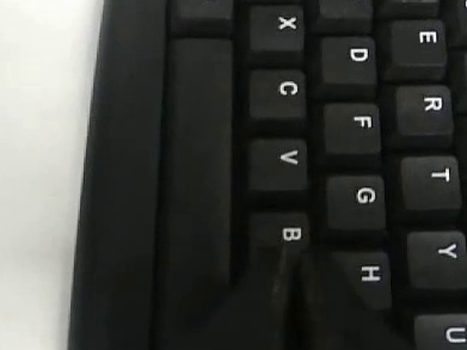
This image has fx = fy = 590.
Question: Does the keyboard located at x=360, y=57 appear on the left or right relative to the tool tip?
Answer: right

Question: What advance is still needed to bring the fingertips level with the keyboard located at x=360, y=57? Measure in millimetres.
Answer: roughly 53 mm

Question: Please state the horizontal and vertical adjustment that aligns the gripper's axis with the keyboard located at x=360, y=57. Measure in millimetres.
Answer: right by 18 mm, up by 43 mm

